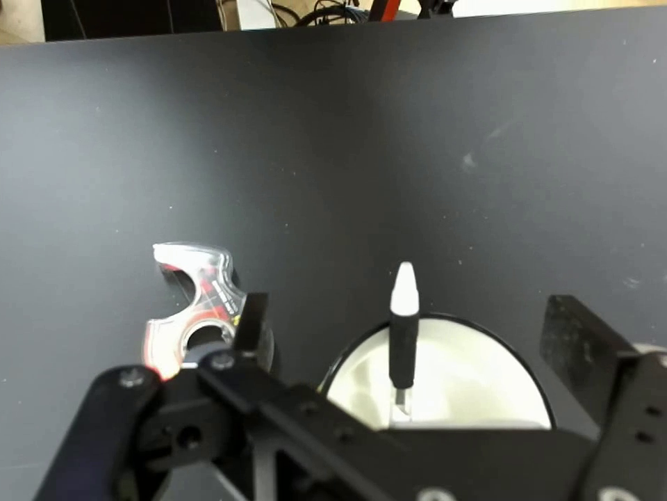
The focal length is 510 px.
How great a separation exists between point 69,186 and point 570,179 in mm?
323

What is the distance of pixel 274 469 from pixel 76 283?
218 mm

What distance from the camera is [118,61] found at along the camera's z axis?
12.75 inches

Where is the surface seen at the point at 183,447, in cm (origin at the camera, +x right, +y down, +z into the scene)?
(-3.3, 4.3, 11.1)

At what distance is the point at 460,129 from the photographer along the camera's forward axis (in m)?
0.355

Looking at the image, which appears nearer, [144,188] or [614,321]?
[144,188]

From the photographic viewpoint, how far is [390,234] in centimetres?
31.7

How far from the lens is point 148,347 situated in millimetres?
253

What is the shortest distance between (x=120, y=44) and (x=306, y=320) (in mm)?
217

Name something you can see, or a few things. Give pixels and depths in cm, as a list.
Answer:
- pen (403, 348): 19.6 cm
- cup (478, 375): 20.4 cm

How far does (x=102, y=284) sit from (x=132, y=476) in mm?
213

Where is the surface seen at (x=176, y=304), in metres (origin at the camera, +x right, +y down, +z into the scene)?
(-0.086, 0.030, 0.277)

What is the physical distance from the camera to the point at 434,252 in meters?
0.318

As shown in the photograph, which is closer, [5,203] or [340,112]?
[5,203]

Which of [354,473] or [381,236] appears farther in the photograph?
[381,236]

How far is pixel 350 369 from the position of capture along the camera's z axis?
196 mm

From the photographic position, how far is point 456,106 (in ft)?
1.186

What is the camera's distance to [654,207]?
362 millimetres
